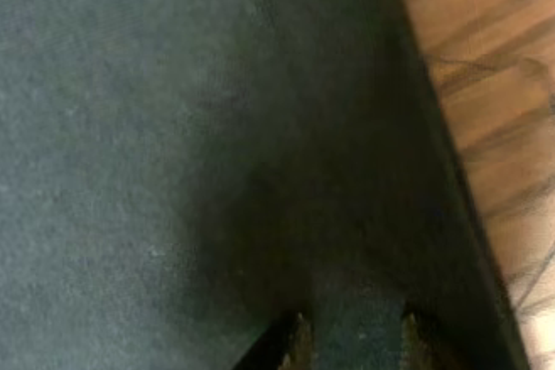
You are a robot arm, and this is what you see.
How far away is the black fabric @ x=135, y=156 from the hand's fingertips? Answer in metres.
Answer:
The distance separating the black fabric @ x=135, y=156 from the fingertips is 0.048 m.
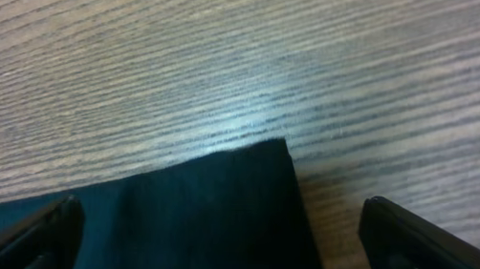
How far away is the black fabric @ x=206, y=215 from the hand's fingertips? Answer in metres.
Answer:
The distance separating the black fabric @ x=206, y=215 from the fingertips is 0.031 m.
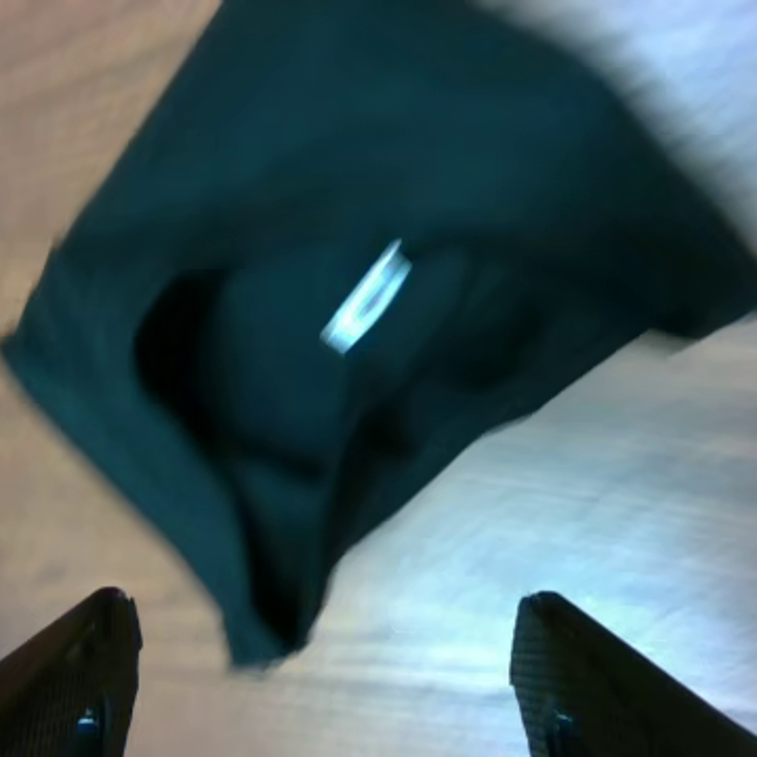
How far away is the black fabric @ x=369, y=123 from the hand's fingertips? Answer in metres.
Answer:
The distance separating the black fabric @ x=369, y=123 from the fingertips is 0.178 m.
